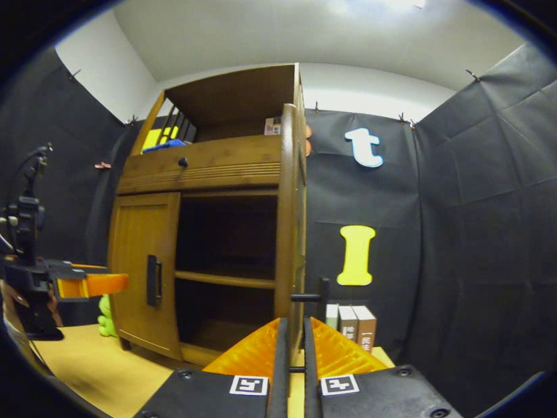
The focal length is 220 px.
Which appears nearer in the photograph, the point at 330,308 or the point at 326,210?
the point at 330,308

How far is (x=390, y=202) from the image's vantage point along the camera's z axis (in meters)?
0.92

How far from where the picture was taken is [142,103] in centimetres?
162.4

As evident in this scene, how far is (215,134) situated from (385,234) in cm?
98.0

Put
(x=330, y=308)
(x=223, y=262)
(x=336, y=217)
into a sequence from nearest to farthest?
(x=330, y=308) < (x=223, y=262) < (x=336, y=217)

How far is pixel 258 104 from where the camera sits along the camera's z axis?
33.60 inches

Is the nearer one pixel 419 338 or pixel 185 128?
pixel 419 338

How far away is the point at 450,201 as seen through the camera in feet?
2.30

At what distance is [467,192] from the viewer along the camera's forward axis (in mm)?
601

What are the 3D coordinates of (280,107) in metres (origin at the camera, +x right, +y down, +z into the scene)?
(0.003, -0.515, 0.868)

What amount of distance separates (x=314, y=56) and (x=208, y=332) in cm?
245.0

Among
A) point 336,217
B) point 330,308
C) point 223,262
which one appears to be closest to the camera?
point 330,308

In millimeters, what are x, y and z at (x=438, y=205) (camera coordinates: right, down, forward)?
(704, -26, 770)

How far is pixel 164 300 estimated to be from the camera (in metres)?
0.44

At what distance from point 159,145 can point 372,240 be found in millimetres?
943

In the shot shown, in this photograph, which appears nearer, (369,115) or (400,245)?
(400,245)

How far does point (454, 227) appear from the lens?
0.65m

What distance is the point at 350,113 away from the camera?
111.4 centimetres

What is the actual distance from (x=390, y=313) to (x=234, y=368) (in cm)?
100.7

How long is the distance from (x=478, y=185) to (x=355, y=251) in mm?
621

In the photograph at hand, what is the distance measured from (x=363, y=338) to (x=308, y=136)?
101.2 centimetres

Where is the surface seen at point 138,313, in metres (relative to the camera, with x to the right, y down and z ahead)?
(-0.401, 0.321, 0.444)

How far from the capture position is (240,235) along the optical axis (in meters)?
0.77
